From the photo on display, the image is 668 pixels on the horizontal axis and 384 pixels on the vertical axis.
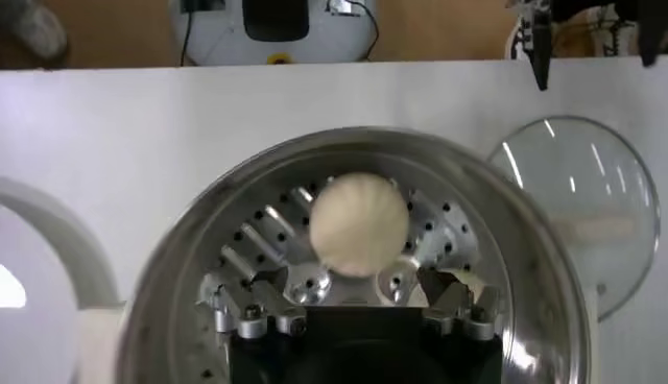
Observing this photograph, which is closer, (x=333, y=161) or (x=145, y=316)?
(x=145, y=316)

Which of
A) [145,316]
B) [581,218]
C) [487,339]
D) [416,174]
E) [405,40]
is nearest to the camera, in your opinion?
[487,339]

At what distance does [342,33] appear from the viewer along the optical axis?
0.936m

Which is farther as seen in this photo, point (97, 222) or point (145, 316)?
point (97, 222)

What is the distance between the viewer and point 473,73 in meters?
0.453

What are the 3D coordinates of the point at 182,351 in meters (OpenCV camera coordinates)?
(-0.114, 0.115, 0.247)

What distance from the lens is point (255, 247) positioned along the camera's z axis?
0.871ft

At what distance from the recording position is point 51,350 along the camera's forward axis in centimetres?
36.9

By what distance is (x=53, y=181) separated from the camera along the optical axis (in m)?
0.377

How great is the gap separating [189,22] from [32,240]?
71.5 centimetres

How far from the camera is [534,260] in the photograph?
25.4 cm

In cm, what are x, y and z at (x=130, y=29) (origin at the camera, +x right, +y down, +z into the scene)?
(-64.3, -50.8, 105.2)

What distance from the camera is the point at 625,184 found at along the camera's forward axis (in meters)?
0.474

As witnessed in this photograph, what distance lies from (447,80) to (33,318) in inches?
21.96

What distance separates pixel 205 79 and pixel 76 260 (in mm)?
250

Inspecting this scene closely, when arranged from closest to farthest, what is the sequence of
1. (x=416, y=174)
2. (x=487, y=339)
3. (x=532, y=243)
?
(x=487, y=339), (x=532, y=243), (x=416, y=174)

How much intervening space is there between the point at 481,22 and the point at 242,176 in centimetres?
126.6

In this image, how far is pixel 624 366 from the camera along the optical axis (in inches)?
18.76

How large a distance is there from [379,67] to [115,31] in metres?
1.021

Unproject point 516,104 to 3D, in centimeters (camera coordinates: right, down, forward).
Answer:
(24.2, -12.0, 46.1)

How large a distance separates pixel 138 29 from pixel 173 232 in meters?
1.142

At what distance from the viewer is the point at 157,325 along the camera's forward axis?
222mm

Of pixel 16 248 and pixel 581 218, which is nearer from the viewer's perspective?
pixel 16 248
